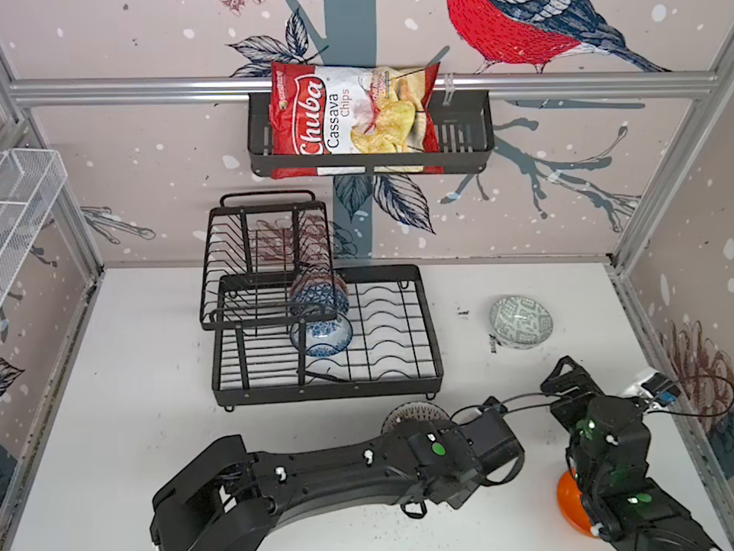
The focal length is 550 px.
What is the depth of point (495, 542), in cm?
85.0
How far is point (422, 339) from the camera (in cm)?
108.1
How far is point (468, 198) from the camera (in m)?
1.184
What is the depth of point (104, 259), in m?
1.287
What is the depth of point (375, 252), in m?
1.275
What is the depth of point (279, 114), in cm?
92.2
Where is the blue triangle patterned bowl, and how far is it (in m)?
(319, 292), 1.125 m
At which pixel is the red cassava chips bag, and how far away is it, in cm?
(325, 120), 91.3 cm
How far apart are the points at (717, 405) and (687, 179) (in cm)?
42.9
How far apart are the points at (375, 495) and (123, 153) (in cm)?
85.3
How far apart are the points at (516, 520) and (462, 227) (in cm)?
63.3
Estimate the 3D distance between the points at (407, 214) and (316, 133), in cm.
37.1
